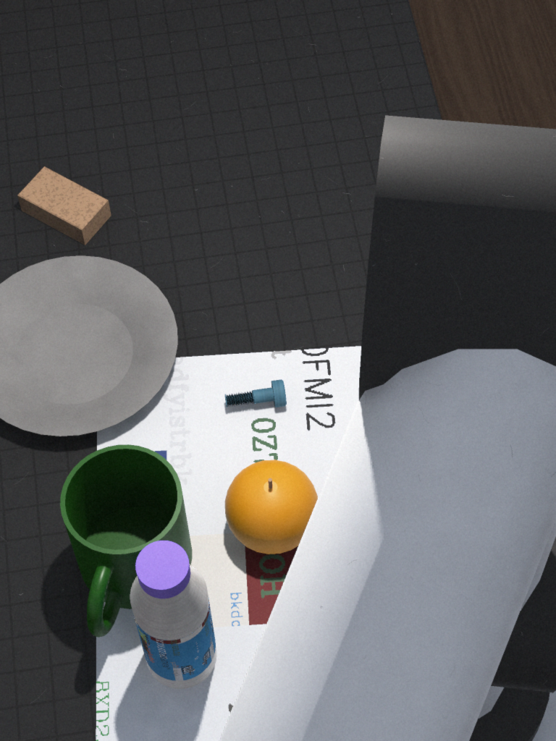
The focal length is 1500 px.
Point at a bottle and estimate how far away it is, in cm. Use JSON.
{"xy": [173, 616], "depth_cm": 85.7}
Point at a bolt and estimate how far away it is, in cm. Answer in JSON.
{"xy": [260, 396], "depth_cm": 104.3}
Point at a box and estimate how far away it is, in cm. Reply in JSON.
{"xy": [64, 205], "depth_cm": 112.5}
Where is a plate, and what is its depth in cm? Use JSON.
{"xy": [81, 344], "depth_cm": 107.9}
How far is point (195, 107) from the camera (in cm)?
120.0
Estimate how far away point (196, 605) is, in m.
0.86
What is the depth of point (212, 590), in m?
0.98
